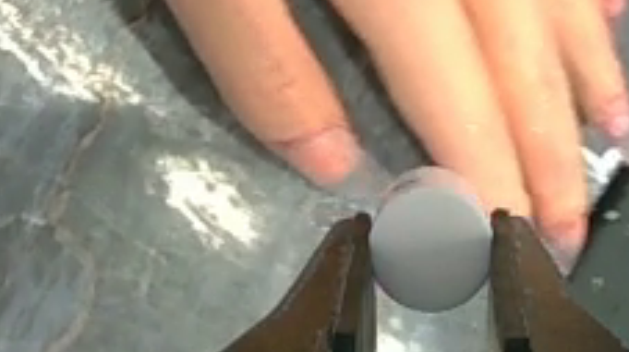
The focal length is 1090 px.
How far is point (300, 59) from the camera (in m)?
0.186
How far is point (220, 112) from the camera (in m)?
0.198
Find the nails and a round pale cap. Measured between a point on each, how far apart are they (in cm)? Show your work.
Nails: at (610, 126), depth: about 25.1 cm
Round pale cap: at (433, 239), depth: about 13.8 cm
Offset across the image: about 4.1 cm
Depth offset = 25.1 - 13.8 = 11.3 cm
Distance = sqrt(offset across the image^2 + depth offset^2) = sqrt(4.1^2 + 11.3^2) = 12.0 cm
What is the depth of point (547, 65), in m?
0.215
